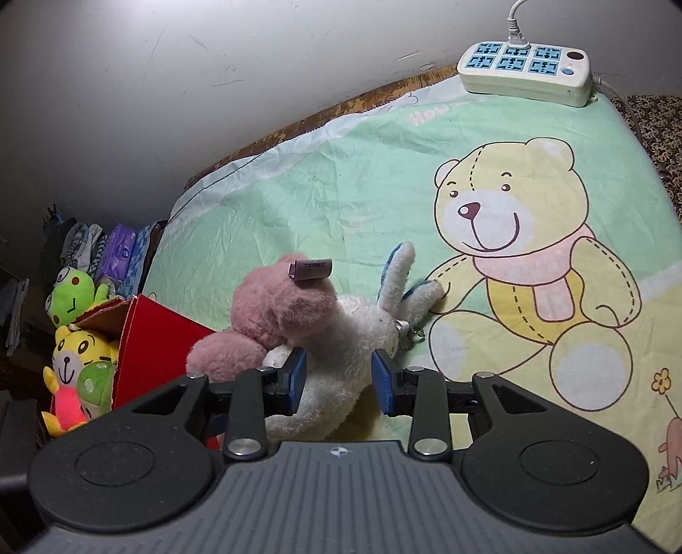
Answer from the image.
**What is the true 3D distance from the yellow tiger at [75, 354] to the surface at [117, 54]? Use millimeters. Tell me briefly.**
Around 510 mm, point to point.

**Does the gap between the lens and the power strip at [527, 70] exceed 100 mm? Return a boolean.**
true

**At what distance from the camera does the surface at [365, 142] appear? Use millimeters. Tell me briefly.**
375 mm or so.

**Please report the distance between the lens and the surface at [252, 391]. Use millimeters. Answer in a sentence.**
The camera is 82 mm from the surface at [252, 391].

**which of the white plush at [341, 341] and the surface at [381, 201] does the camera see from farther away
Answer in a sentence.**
The more distant is the surface at [381, 201].

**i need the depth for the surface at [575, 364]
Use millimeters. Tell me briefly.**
Roughly 170 mm from the viewpoint.

